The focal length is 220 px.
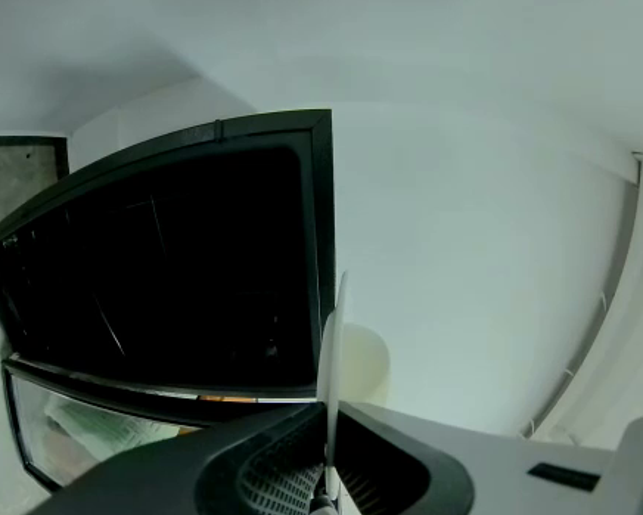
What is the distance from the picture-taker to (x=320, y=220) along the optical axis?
231 mm

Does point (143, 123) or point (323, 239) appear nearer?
point (323, 239)

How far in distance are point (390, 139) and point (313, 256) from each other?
1.821 feet

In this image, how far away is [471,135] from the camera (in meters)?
0.603

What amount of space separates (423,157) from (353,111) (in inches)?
9.85

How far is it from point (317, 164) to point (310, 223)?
0.059 metres

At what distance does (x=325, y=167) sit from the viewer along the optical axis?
0.216 metres

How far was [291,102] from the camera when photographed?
1.869 feet

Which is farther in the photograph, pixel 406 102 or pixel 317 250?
pixel 406 102

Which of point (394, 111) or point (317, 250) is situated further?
point (394, 111)

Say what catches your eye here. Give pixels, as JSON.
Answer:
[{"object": "plate", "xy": [329, 341]}]

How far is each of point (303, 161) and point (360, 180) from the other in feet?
1.583

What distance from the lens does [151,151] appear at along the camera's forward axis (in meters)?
0.196

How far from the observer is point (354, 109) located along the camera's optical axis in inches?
22.93

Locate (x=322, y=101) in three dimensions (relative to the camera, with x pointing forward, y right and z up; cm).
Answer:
(57.2, 0.1, 43.9)

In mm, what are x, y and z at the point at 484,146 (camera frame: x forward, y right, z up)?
(615, 529, 382)

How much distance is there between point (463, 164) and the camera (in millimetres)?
639

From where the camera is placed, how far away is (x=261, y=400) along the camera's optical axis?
286mm
